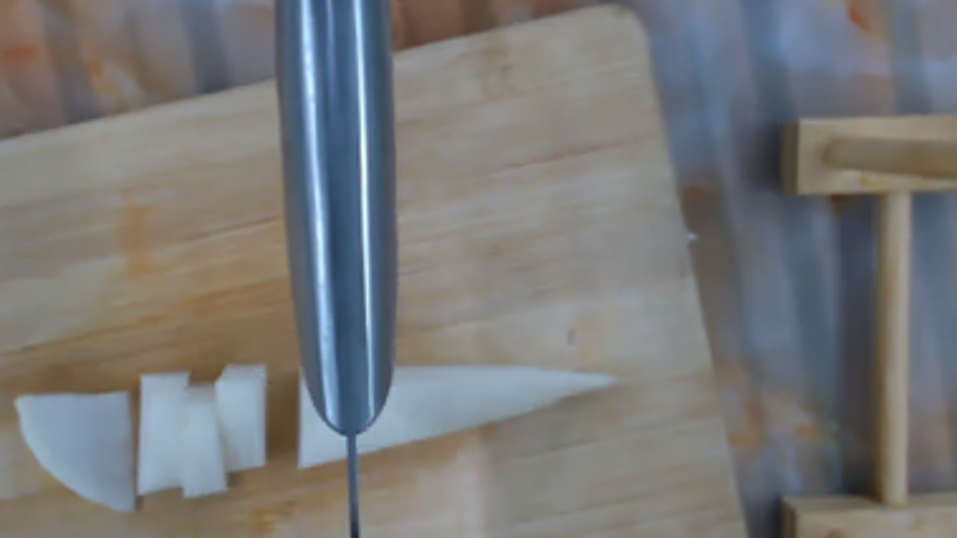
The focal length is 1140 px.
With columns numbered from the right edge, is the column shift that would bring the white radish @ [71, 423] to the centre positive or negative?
Negative.
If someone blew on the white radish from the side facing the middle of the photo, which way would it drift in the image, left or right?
Left.
